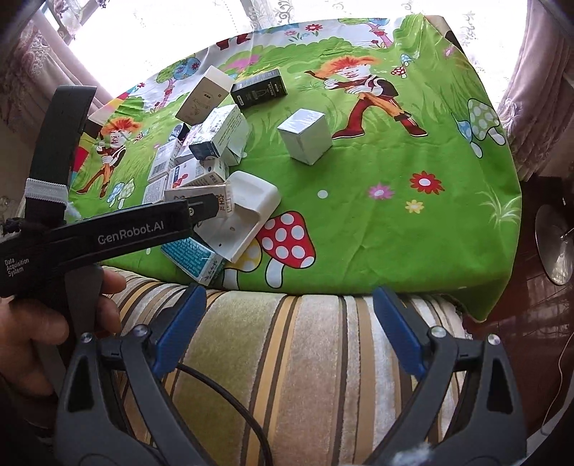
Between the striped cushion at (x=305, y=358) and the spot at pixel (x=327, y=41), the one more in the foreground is the striped cushion at (x=305, y=358).
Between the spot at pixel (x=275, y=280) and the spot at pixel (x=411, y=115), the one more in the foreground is the spot at pixel (x=275, y=280).
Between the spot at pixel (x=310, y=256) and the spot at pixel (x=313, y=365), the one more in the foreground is the spot at pixel (x=313, y=365).
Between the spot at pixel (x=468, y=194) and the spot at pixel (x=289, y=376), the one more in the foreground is the spot at pixel (x=289, y=376).
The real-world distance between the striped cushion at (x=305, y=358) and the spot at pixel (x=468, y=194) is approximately 8.0 inches.
